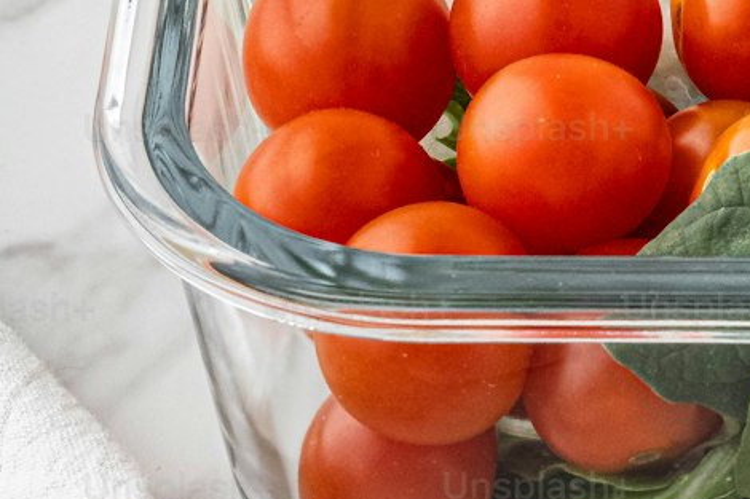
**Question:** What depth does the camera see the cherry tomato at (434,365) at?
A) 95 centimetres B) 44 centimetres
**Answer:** B)

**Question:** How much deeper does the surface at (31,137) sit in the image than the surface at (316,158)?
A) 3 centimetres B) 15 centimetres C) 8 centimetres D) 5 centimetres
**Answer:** C)

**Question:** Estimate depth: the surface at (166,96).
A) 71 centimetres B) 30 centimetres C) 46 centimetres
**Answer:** C)

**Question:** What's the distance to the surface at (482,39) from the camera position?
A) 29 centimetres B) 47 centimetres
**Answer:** B)

